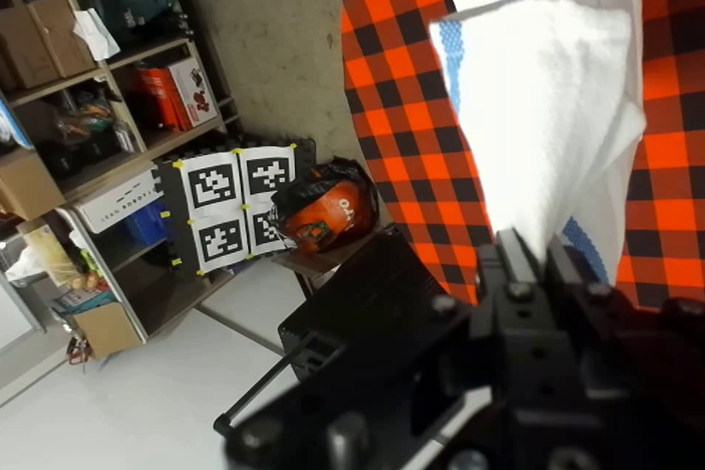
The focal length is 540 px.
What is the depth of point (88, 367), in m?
2.094
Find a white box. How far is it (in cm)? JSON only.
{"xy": [106, 206], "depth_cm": 181.9}
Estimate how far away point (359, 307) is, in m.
1.789
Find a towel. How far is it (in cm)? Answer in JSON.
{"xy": [540, 50], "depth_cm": 16.5}
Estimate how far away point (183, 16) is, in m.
2.021
